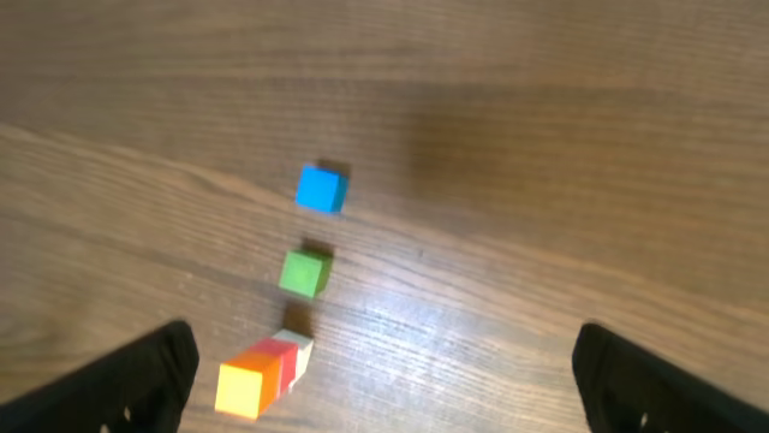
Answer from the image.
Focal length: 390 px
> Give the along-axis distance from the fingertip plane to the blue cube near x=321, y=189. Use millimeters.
about 182 millimeters
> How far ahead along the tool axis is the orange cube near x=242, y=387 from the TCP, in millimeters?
about 77 millimeters
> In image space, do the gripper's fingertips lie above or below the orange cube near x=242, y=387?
above
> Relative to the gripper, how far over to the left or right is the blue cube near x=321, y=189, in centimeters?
4.7 centimeters to the left
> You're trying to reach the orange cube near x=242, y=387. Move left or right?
left
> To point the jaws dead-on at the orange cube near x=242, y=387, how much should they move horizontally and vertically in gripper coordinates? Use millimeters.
82 millimeters to the left, 117 millimeters down
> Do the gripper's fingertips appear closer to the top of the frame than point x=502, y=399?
yes
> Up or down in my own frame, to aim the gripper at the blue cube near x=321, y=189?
down
